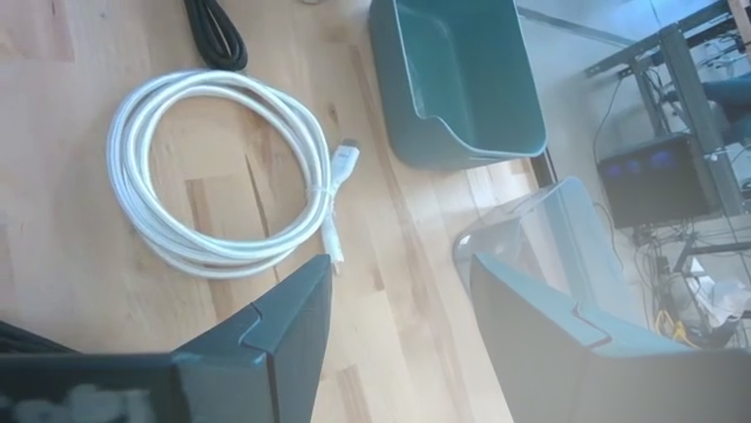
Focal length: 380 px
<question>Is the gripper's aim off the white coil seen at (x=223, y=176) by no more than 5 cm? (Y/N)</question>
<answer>N.</answer>
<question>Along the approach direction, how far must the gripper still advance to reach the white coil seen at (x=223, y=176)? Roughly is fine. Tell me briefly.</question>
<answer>16 cm.</answer>
